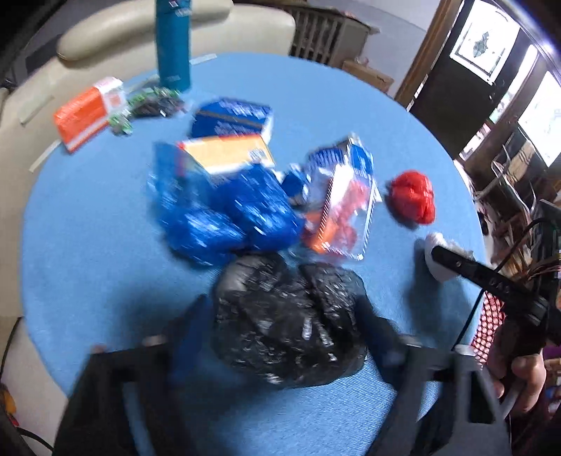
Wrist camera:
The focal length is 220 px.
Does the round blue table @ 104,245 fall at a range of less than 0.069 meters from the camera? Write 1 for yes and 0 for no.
0

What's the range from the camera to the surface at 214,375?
0.133 meters from the camera.

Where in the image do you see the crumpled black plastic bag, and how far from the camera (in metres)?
287,322, 0.102 meters

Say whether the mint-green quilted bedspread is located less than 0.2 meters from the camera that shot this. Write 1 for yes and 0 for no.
I don't see any mint-green quilted bedspread in this image.

